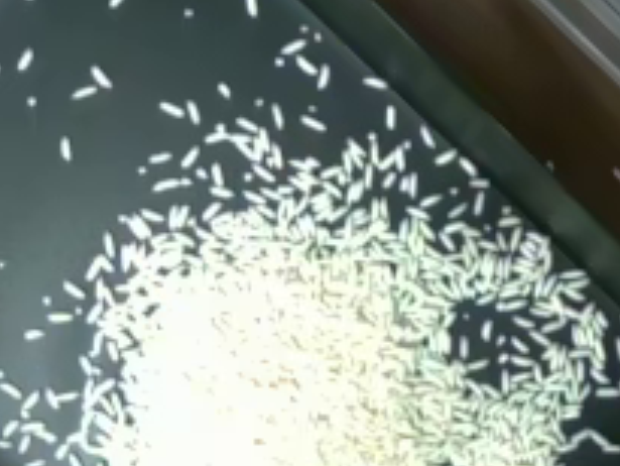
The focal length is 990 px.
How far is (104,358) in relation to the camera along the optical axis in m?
0.279

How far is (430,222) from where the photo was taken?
0.269m

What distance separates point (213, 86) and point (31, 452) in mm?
116

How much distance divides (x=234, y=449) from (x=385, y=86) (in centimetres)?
10.9

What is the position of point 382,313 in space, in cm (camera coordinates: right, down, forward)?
(2.1, 2.2, 27.2)

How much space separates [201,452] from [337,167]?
0.089m

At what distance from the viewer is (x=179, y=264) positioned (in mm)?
274

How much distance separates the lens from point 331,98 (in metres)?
0.268

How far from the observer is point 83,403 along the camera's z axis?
0.281 m

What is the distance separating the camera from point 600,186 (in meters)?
0.268

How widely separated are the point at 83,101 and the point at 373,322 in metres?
0.098

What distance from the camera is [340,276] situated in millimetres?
272

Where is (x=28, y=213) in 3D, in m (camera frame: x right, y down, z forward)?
(-0.076, -0.005, 0.276)

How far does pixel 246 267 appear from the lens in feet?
0.896

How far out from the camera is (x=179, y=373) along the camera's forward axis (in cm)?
27.7

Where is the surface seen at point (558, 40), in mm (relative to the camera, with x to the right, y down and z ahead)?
(67, -51, 265)
